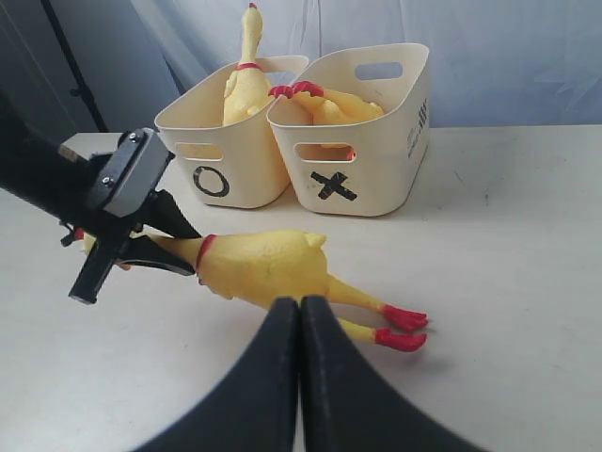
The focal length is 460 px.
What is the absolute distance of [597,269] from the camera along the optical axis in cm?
45.8

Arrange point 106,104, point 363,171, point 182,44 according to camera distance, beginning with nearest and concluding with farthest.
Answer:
point 363,171, point 182,44, point 106,104

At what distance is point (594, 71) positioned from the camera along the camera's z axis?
72.8 centimetres

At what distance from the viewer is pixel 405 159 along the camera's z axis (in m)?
0.58

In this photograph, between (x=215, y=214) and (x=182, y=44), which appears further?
(x=182, y=44)

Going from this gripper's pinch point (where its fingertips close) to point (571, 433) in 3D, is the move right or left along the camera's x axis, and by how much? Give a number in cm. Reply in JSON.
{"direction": "right", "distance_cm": 20.2}

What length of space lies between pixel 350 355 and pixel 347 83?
27.32 inches

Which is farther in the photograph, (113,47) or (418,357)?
(113,47)

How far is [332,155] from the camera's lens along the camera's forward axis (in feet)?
1.89

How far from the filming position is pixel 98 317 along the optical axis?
0.58m

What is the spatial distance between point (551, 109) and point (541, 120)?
24 mm

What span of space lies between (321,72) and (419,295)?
1.266 feet

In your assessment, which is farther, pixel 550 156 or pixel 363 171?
pixel 550 156

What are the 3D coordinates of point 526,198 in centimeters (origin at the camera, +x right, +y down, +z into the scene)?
(27.5, -1.0, 56.7)

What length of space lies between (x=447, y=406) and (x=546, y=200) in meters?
0.30

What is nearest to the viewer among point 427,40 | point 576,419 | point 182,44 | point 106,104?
point 576,419

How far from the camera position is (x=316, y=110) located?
2.144ft

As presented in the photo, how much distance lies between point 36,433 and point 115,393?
0.08 meters

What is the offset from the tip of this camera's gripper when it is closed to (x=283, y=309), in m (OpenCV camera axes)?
(-0.003, -0.008, -0.012)

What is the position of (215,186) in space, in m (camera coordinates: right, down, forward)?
(-0.121, -0.028, 0.666)

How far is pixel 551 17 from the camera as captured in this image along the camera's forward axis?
707 millimetres

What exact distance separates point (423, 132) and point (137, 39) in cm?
90.8

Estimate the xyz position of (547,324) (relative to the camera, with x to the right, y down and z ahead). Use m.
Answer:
(0.224, 0.107, 0.423)

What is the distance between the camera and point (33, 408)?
1.600 ft

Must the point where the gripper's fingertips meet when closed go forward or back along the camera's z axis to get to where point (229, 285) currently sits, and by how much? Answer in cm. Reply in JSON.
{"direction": "forward", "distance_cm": 26.7}

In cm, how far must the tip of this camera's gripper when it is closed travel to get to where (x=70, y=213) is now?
29.2

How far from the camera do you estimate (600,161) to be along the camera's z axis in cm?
58.9
